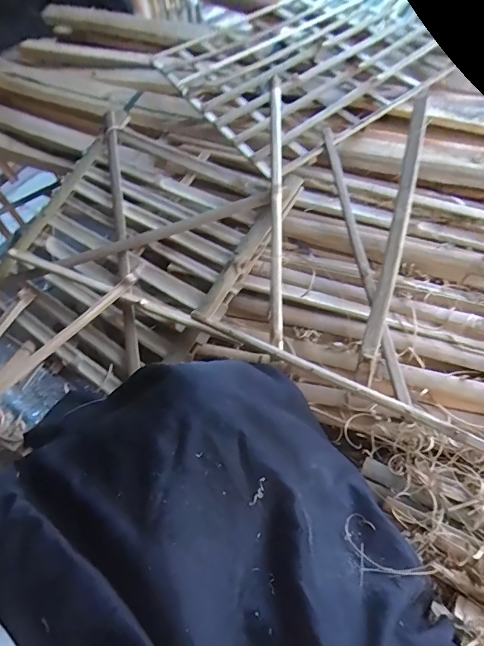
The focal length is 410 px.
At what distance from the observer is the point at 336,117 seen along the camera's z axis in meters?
0.859

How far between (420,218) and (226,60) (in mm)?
688

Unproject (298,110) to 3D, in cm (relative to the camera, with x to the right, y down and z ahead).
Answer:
(12.1, -45.3, 88.0)

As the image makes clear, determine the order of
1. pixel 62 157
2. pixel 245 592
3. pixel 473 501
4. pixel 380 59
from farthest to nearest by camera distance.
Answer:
pixel 62 157
pixel 380 59
pixel 473 501
pixel 245 592

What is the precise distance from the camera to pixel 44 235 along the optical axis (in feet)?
2.866

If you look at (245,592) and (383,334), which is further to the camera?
(383,334)

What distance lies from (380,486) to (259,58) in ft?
3.355

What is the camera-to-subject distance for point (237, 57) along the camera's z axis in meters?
1.044

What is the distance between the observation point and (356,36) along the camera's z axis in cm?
101.4

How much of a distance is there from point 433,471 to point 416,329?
20.1cm

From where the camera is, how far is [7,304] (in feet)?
2.609

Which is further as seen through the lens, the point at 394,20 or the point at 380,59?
the point at 394,20

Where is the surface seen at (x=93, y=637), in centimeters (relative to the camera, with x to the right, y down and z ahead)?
(-12.0, 25.4, 33.2)

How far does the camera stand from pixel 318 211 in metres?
0.740

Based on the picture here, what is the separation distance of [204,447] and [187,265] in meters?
0.405

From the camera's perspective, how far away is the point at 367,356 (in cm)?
56.5

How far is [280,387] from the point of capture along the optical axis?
58.9 centimetres

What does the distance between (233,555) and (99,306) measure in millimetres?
458

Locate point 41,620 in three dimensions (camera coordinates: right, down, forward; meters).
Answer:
(-0.173, 0.257, 0.355)

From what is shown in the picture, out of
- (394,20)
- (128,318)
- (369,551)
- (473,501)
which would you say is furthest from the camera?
(394,20)

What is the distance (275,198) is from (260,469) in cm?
45.9

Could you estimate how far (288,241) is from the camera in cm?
73.0

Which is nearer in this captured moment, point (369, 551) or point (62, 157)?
point (369, 551)
